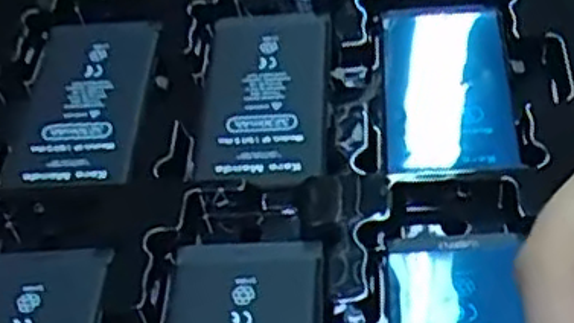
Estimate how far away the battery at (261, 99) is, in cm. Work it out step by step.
Edges: (261, 17), (261, 185)
True size ≈ 5.8 cm
Apparent size = 185 - 17 = 168 px
Focal length ≈ 880 px
Depth = focal length * true size / apparent size = 880 * 5.8 / 168 = 30.4 cm
